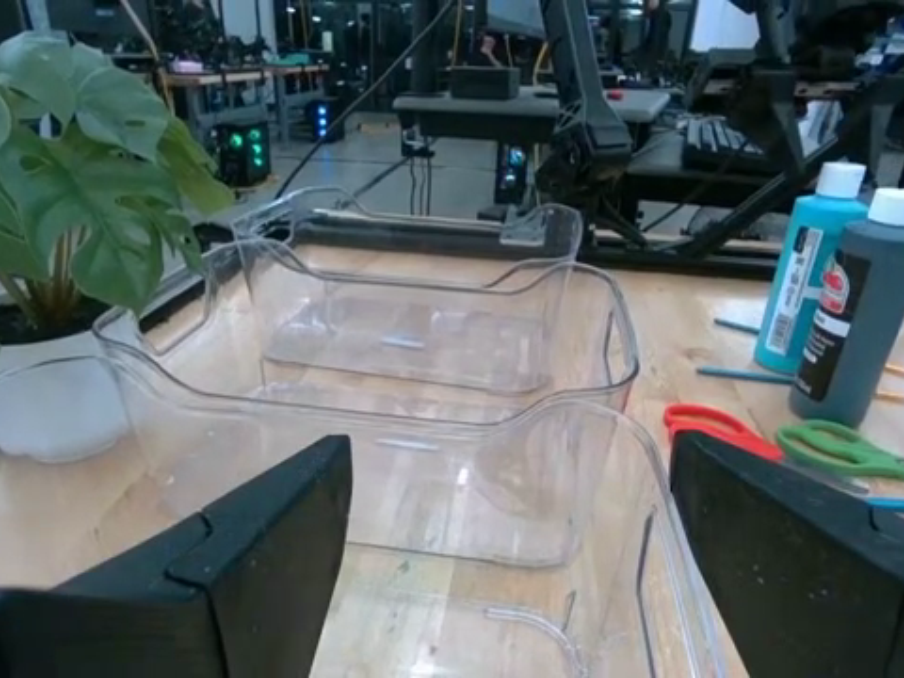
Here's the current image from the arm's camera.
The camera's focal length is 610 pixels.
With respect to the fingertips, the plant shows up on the left side of the frame.
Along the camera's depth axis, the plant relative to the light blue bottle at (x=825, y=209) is closer.
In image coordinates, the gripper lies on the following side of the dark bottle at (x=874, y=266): left.
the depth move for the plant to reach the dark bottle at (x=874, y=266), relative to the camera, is farther
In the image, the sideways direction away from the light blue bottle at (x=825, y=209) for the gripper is left.
